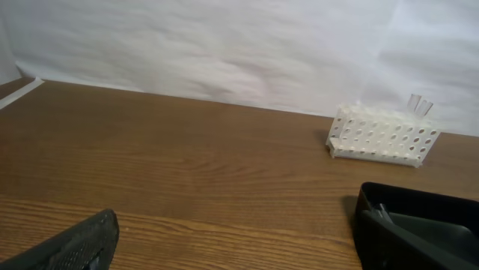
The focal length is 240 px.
(1) Say whether the white perforated plastic rack @ (376, 135) is less than 200 mm from the pincer tips. (Y/N)
Solution: N
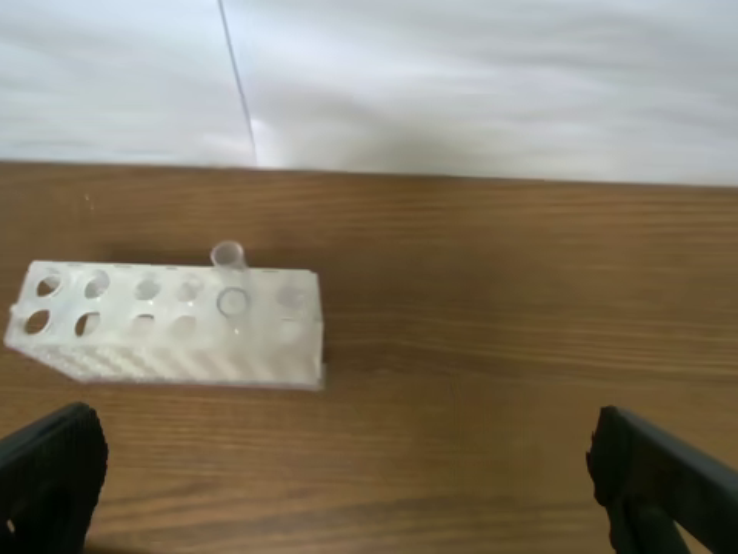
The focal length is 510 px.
(2) Say whether the translucent white rack @ (117, 322) is less than 500 mm from the pincer tips. (Y/N)
Solution: Y
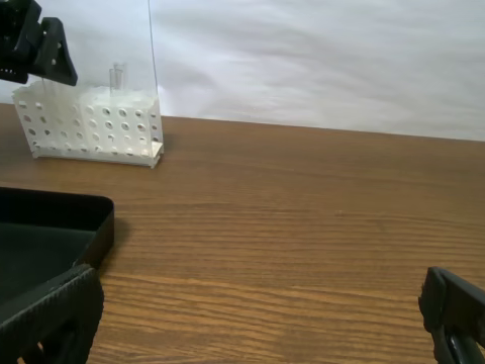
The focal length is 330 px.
(3) Say whether the translucent white rack @ (96, 122) is less than 200 mm from the pincer tips. (Y/N)
Solution: N
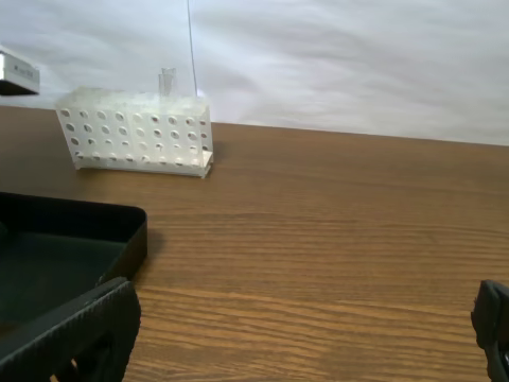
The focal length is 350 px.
(4) Say whether the black tray @ (50, 245) is less than 150 mm from the pincer tips. (Y/N)
Solution: N
